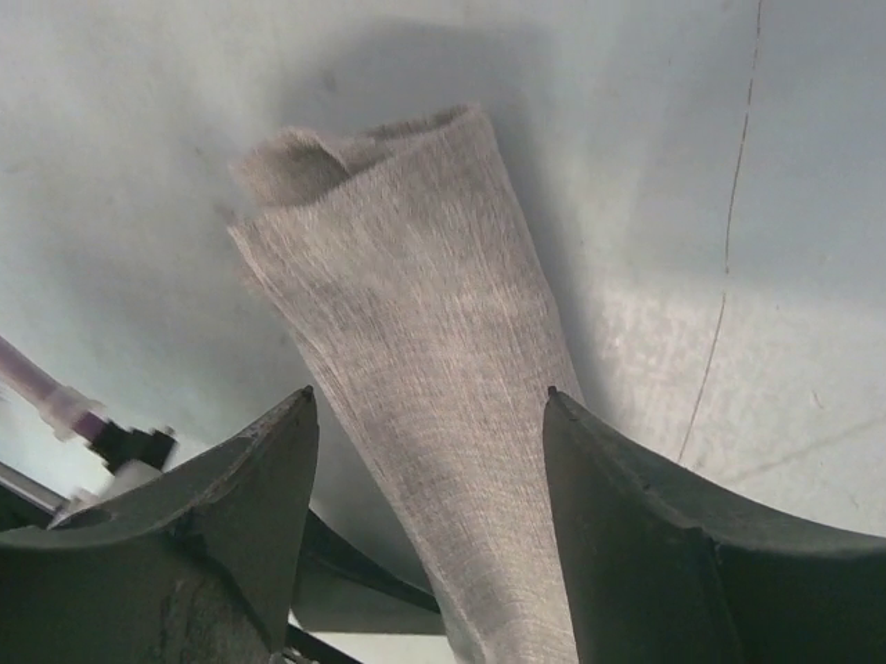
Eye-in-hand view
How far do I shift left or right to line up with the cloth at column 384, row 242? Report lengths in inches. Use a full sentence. With respect to the gripper tips, the lateral displacement of the cloth at column 384, row 242 is 0.5 in left.
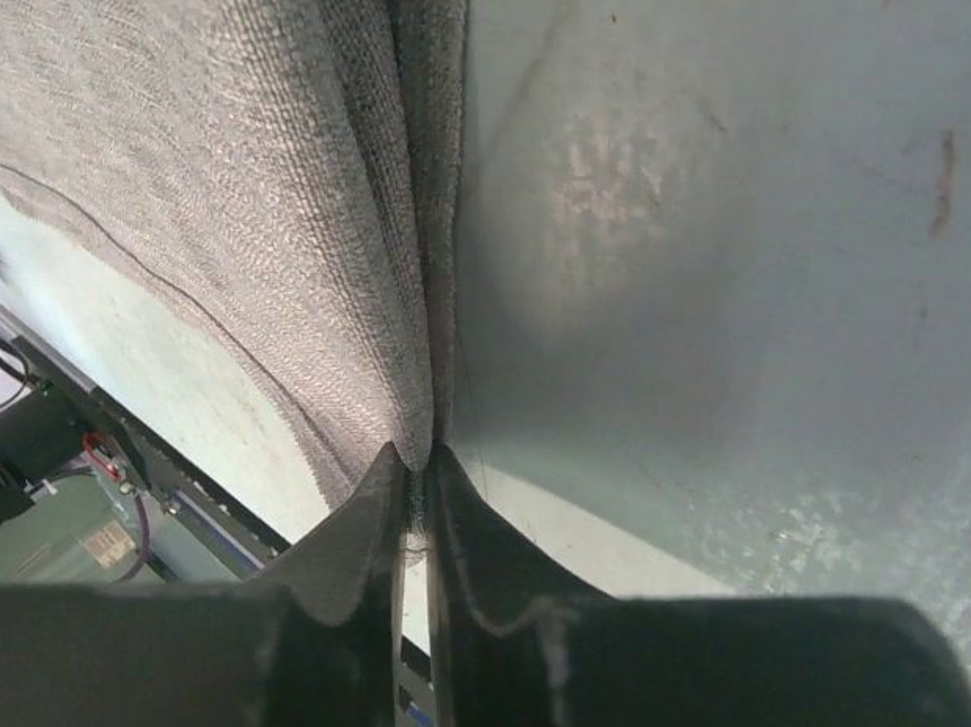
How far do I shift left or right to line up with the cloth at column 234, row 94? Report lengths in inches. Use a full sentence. With respect to the gripper tips, the lateral displacement of the cloth at column 234, row 94 is 1.0 in left.
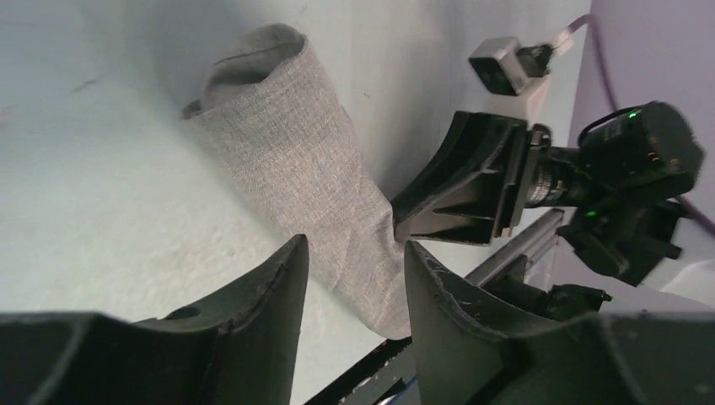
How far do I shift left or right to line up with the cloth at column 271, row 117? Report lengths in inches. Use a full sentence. With respect to the gripper tips, the lateral displacement of the cloth at column 271, row 117 is 1.6 in left.
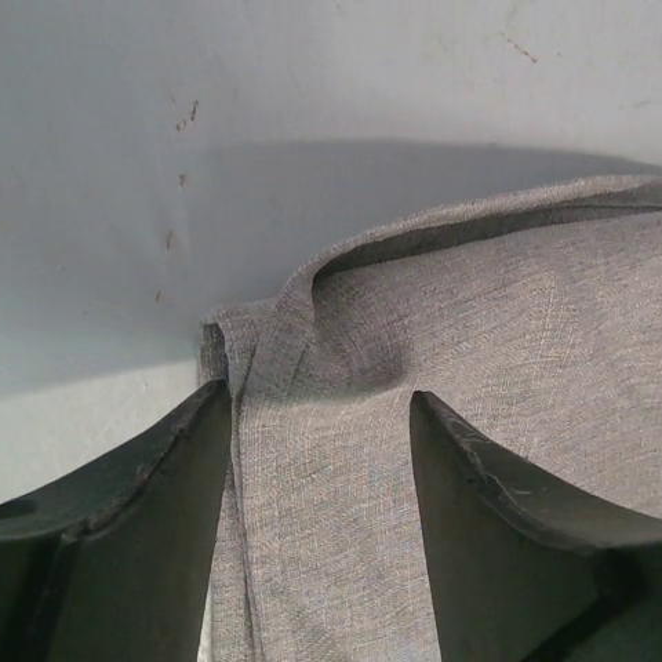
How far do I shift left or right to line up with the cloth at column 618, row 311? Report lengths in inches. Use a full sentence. With respect to the gripper tips, the lateral displacement of the cloth at column 618, row 311 is 3.9 in right.
